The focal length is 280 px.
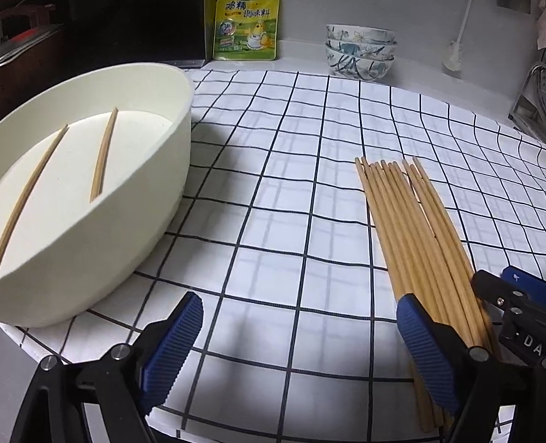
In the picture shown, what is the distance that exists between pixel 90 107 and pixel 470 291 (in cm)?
43.2

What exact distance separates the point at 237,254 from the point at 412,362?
0.133 meters

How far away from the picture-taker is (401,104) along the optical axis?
1.141ft

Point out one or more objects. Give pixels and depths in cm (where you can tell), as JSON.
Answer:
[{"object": "yellow pouch", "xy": [248, 20], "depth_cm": 43.4}, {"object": "cream oval basin", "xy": [118, 243], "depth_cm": 13.3}, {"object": "lidded pot", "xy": [4, 65]}, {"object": "checked cloth", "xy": [300, 198], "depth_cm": 22.6}]

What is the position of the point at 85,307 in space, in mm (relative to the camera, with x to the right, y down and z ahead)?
(-119, 53, 141)

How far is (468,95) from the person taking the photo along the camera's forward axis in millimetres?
438

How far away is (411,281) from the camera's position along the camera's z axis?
17.2 cm

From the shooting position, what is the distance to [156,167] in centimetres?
13.9

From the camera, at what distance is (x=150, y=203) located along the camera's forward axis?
0.485 feet

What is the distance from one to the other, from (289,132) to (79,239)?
24.0 cm

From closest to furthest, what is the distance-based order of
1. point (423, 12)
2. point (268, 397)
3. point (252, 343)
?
point (268, 397)
point (252, 343)
point (423, 12)

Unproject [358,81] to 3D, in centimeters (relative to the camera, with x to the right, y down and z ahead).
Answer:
(12.3, -20.9, 36.5)

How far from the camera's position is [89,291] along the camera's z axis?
13.0cm

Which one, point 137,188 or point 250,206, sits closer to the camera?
point 137,188

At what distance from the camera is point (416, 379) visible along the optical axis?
0.128m

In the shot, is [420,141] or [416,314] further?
[420,141]

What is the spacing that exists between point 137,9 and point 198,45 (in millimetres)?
166

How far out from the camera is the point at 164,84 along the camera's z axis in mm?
240
